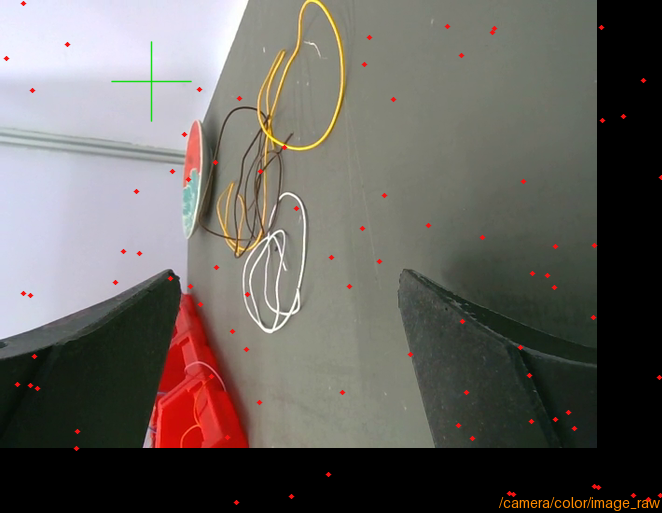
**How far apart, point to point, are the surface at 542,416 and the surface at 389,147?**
14.4 centimetres

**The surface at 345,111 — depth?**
23.0 centimetres

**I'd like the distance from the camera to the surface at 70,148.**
85.6 centimetres

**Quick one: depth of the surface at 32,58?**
60.5 centimetres

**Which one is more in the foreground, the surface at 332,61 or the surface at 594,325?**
the surface at 594,325

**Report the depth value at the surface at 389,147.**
18.7 centimetres

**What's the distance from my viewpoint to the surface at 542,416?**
6.4 centimetres

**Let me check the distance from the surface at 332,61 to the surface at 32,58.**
61.2 centimetres

